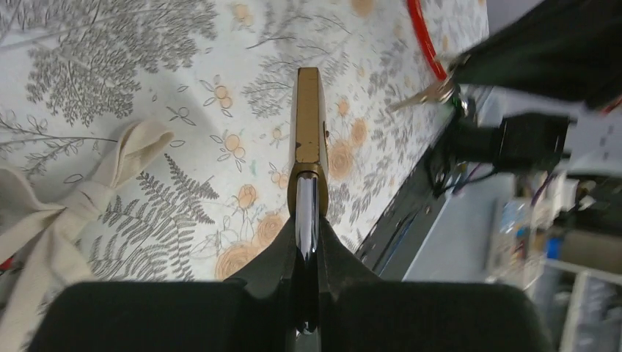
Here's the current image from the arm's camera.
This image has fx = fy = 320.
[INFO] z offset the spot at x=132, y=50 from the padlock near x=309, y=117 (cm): 5.9
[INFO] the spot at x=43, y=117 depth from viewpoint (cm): 15.5
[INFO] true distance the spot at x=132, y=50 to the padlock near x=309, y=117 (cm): 12.8
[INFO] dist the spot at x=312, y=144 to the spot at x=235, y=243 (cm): 16.0
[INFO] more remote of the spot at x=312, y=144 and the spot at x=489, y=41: spot at x=489, y=41
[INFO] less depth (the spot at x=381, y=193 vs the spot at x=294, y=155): spot at x=294, y=155
